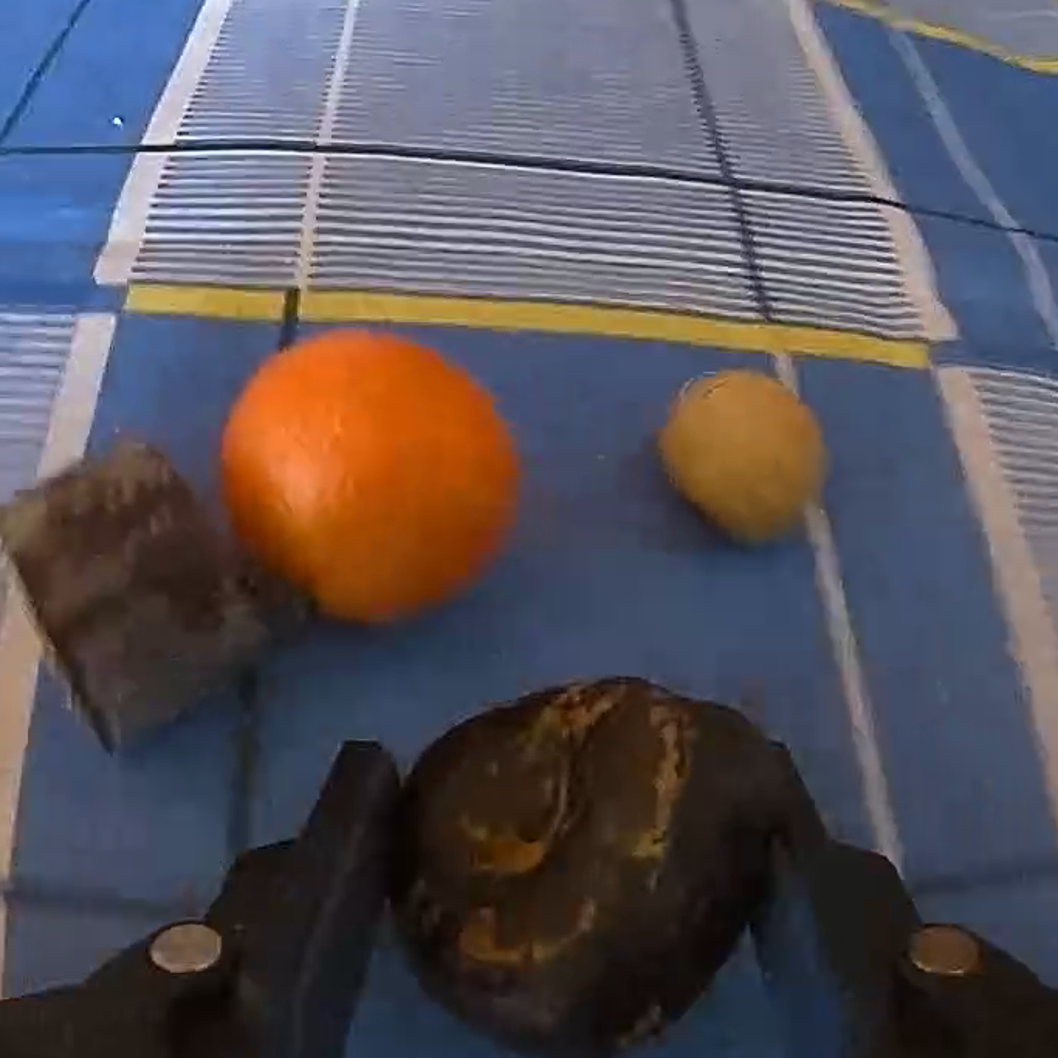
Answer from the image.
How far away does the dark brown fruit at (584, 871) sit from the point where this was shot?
9cm
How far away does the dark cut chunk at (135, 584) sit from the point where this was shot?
11cm
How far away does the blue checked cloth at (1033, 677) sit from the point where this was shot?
16cm
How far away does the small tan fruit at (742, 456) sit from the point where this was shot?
15cm
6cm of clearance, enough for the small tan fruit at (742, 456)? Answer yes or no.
yes
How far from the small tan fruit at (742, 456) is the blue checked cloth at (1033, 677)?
7cm
